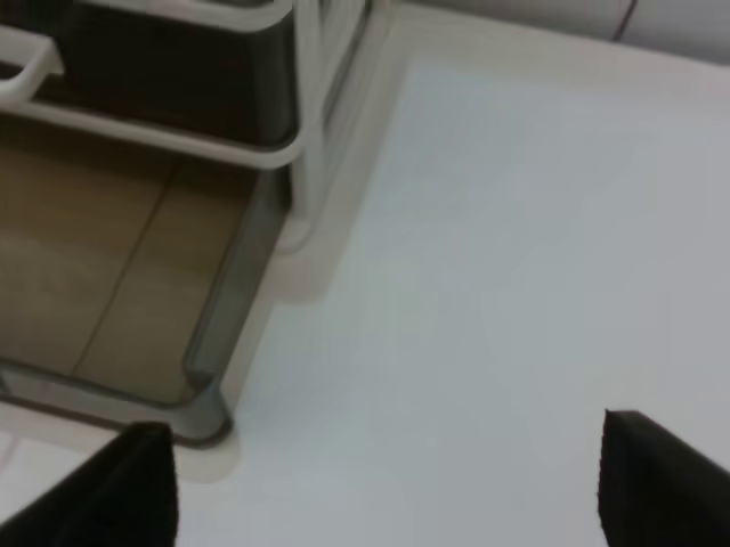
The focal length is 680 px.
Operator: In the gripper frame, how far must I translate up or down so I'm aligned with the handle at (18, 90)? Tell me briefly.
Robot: Looks like 3.1 cm up.
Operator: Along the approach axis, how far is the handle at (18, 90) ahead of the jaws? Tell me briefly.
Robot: It's 23.7 cm.
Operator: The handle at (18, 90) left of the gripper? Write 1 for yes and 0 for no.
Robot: 1
